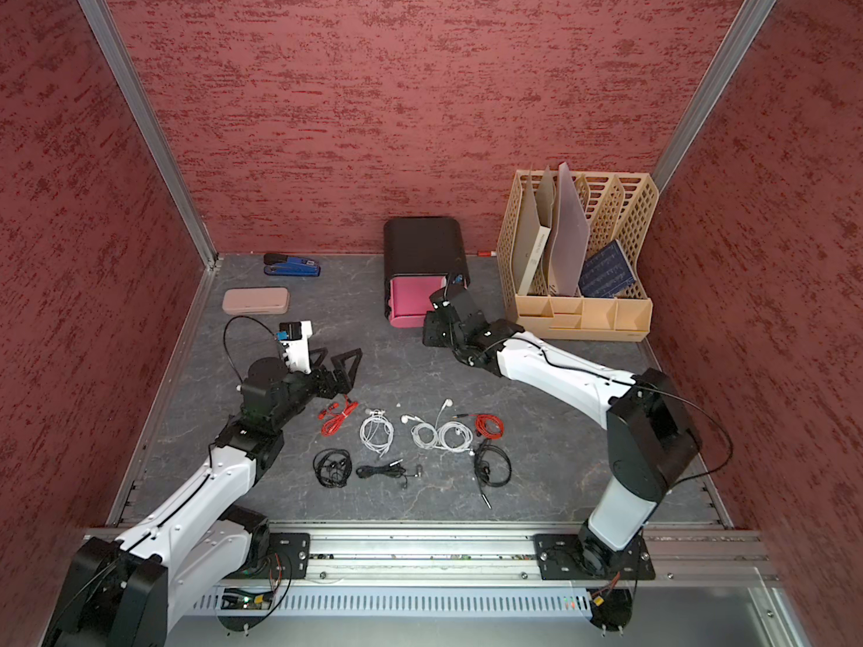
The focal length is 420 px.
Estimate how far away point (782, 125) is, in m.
0.737
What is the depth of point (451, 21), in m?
0.790
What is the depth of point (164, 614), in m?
0.428
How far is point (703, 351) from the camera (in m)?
0.918
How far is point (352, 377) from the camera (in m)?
0.751
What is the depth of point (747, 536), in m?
0.796
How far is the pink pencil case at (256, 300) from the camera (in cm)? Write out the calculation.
True span ≈ 17.6 cm
Opposite edges: (222, 300), (289, 300)
Apparent span = 289 - 222 = 67 px
Depth = focal length * true span / apparent span = 420 * 17.6 / 67 = 110.3 cm
